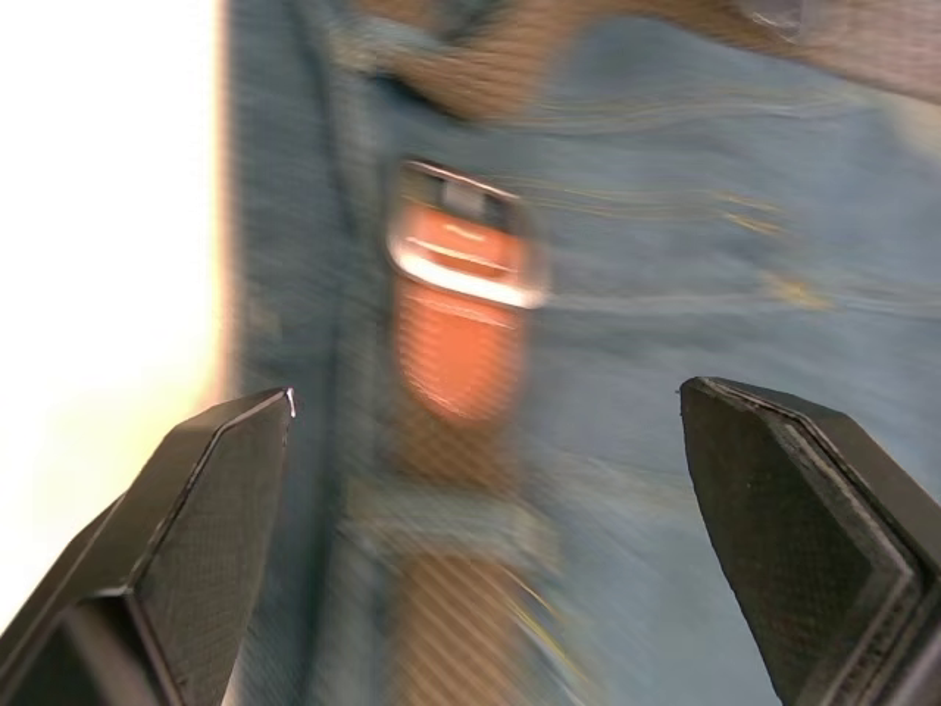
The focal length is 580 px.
The silver buckle at 521,287 is how far from the camera?
A. 0.276 m B. 0.459 m C. 0.762 m D. 0.166 m
D. 0.166 m
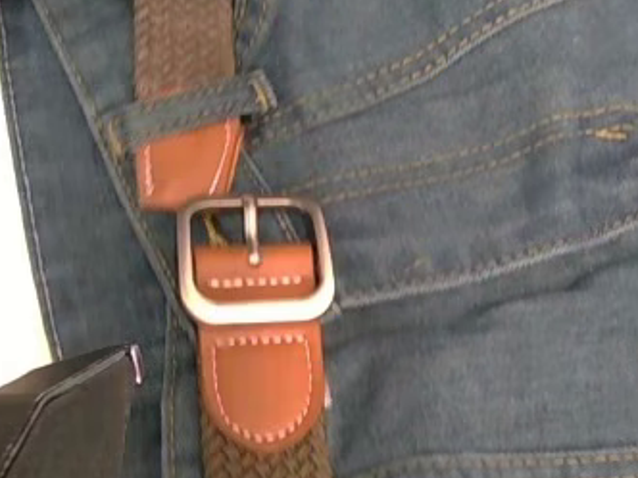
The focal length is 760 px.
The belt at 258,298 is how far from the camera?
A. 0.137 m B. 0.193 m
B. 0.193 m
